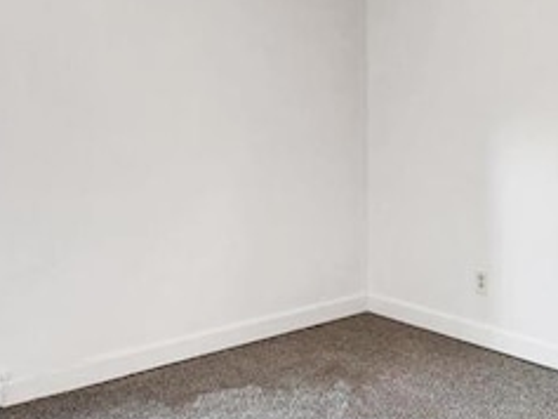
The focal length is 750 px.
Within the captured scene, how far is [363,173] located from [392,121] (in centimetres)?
39

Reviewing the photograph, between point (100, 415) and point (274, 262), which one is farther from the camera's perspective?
point (274, 262)

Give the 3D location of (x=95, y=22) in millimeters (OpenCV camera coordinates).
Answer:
(-831, -880, 3612)

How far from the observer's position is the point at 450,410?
3.15 metres

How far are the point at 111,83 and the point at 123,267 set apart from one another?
2.86ft

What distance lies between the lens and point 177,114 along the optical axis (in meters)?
3.89

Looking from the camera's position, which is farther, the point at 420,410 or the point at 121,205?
the point at 121,205

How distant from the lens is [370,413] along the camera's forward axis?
10.5 ft

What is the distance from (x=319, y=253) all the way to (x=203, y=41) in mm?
1386

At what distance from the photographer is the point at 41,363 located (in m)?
3.67

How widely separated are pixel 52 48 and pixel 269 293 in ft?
5.58

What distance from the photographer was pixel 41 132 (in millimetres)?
3549

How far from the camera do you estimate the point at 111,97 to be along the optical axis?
12.1 feet

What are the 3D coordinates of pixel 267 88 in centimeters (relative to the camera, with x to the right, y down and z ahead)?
(-6, -67, 415)

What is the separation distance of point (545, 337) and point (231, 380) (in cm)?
148

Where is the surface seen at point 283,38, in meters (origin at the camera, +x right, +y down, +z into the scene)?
(0.03, -0.96, 4.16)

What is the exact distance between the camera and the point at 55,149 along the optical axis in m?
3.60

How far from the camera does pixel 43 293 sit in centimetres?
365

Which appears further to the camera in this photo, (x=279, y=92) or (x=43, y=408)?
(x=279, y=92)

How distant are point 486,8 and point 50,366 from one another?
2.64 meters

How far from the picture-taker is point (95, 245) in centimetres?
375
